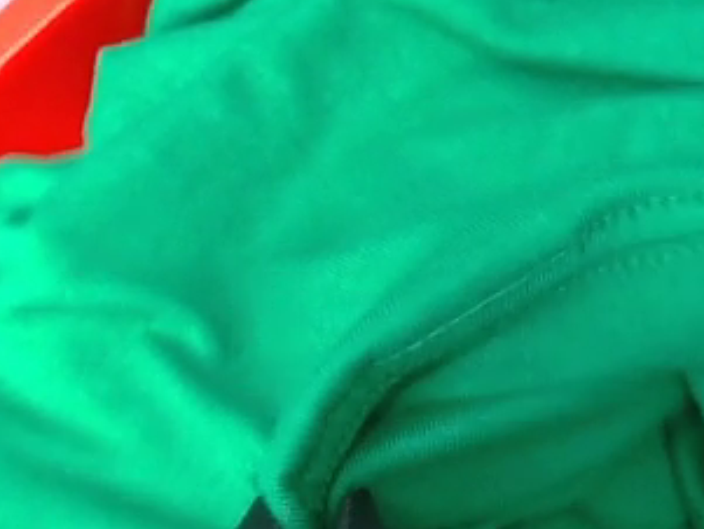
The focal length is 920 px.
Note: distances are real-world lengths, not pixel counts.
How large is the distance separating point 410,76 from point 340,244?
37 mm

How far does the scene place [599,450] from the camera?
0.481 ft

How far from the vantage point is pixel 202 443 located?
153mm

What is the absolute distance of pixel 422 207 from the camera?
165 millimetres

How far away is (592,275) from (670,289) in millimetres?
12

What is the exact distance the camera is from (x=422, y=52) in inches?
7.12

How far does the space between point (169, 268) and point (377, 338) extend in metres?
0.05

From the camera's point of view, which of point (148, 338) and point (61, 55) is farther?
point (61, 55)

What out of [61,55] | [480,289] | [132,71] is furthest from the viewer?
[61,55]

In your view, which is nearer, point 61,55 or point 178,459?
point 178,459

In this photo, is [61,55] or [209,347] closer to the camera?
[209,347]

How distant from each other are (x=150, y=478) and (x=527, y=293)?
71 millimetres

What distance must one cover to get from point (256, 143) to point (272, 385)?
4.8 centimetres

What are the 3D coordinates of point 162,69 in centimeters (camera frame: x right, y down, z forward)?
(-3.8, -3.9, 19.2)

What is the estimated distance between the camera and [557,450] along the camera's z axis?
14.5cm

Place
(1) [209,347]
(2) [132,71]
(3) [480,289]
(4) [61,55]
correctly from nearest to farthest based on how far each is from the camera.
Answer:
(3) [480,289]
(1) [209,347]
(2) [132,71]
(4) [61,55]

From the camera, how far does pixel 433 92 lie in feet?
0.58

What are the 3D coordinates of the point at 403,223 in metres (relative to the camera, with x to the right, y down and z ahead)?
(0.009, -0.007, 0.164)

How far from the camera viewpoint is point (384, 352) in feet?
0.45

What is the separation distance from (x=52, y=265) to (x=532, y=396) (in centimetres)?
9.2

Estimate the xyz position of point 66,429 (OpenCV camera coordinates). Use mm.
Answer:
(-52, 30, 164)

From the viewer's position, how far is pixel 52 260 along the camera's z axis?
0.568ft

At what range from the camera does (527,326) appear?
14.3cm
